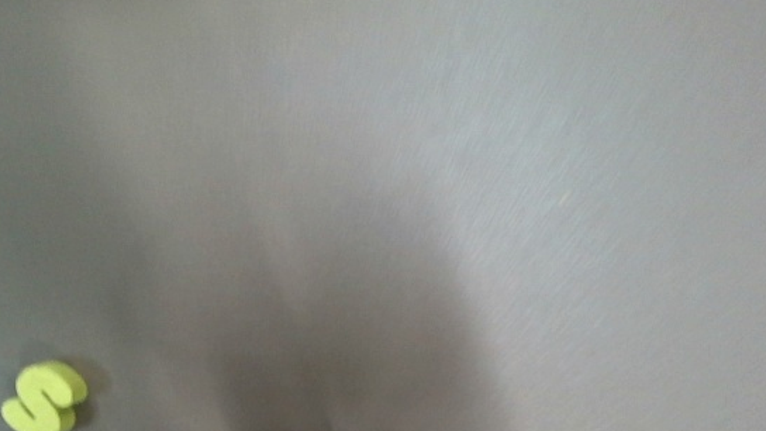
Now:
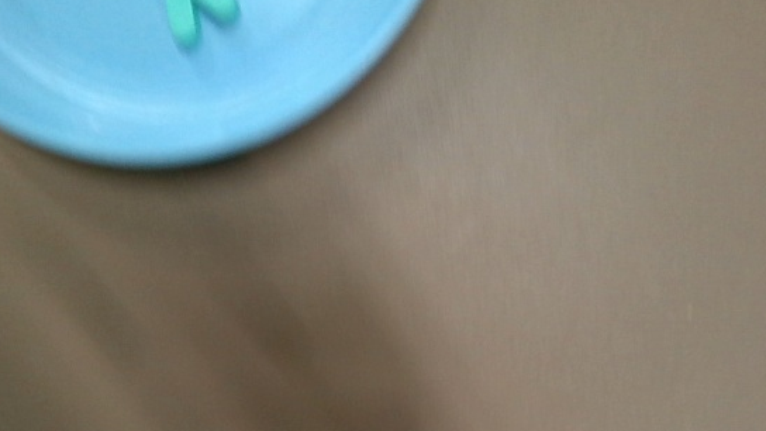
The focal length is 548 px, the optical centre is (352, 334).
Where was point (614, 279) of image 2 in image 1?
[478, 136]
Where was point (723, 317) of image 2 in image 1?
[600, 217]
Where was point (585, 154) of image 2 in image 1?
out of view
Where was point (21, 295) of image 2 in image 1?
out of view
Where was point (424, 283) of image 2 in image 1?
[250, 90]
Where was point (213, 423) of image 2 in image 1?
out of view
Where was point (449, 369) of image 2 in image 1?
[260, 205]
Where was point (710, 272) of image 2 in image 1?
[595, 155]
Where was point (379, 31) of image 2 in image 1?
out of view
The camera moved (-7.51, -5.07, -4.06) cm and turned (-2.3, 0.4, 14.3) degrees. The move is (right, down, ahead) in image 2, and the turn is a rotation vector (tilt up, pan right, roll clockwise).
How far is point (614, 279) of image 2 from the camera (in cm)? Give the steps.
In image 1: (478, 136)
Lens distortion: small
With the camera's turn undone = (478, 136) rotated by (2.3, -0.4, -14.3) degrees = (420, 86)
Shift in x = 420 − 614 = -194 px
Pixels from centre = 420 − 352 = 68 px
Depth = (focal length × move right − pixels from centre × move ahead) / shift = (548 × (-7.51) − 68 × (-4.06)) / (-194) = (-4115.48 − (-276.08)) / (-194) = -3839.4 / (-194) = 19.8 cm
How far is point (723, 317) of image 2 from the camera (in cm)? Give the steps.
In image 1: (600, 217)
Lens distortion: small
With the camera's turn undone = (600, 217) rotated by (2.3, -0.4, -14.3) degrees = (559, 136)
Shift in y = 136 − 317 = -181 px
Pixels from centre = 136 − 334 = -198 px
Depth = (focal length × move down − pixels from centre × move ahead) / shift = (548 × (-5.07) − (-198) × (-4.06)) / (-181) = (-2778.36 − 803.88) / (-181) = -3582.24 / (-181) = 19.8 cm
